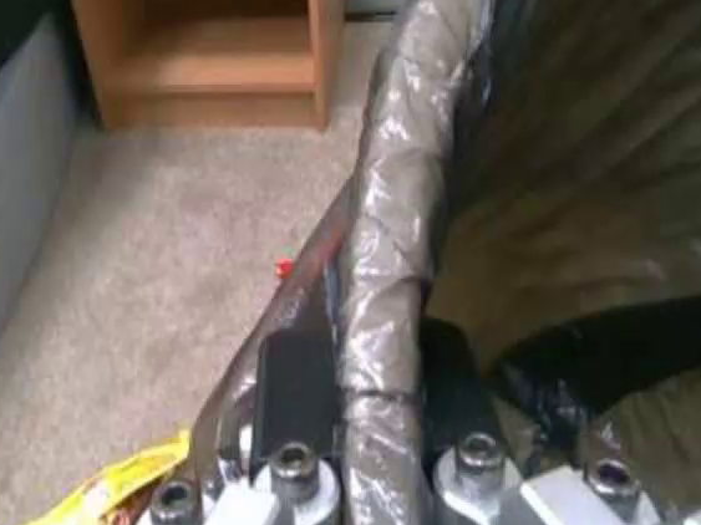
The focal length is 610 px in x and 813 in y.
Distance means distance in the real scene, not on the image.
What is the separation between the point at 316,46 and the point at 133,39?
0.379 meters

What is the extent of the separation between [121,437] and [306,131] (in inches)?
19.67

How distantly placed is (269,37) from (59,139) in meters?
0.378

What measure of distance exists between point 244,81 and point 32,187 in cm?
35.0

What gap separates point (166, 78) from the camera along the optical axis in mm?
1014

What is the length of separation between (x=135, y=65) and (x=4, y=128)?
1.039ft

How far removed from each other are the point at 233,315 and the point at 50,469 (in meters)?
0.248

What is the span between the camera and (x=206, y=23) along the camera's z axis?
3.674ft

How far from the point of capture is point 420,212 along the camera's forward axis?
12.2 cm

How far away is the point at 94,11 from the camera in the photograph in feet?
3.123

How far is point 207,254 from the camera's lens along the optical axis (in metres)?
0.831

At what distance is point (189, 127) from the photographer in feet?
3.381

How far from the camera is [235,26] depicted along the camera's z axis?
1.108 meters

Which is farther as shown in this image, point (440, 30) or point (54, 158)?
point (54, 158)

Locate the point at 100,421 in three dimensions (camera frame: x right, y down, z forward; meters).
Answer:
(-0.282, 0.135, 0.666)

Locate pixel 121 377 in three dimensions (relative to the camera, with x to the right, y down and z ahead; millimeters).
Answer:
(-271, 103, 704)

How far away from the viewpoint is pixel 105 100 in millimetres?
1016

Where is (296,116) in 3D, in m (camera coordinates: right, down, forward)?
(-0.089, -0.179, 1.014)

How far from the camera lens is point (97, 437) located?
0.654 meters
